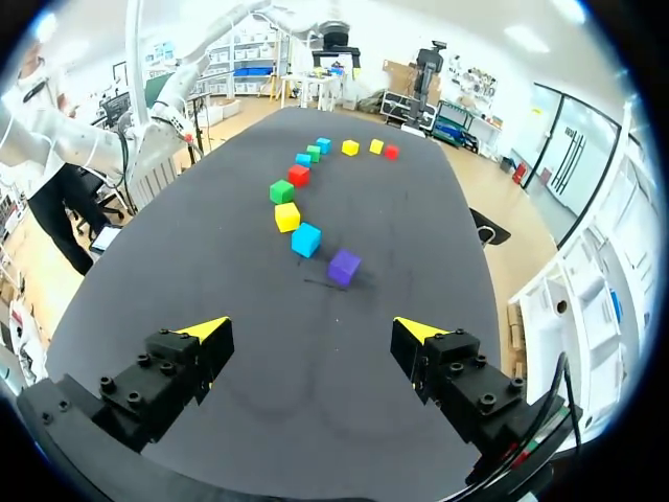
> Can you estimate how wide the purple cube actually is?
around 3.3cm
> Give me the depth of the purple cube.
around 26.9cm
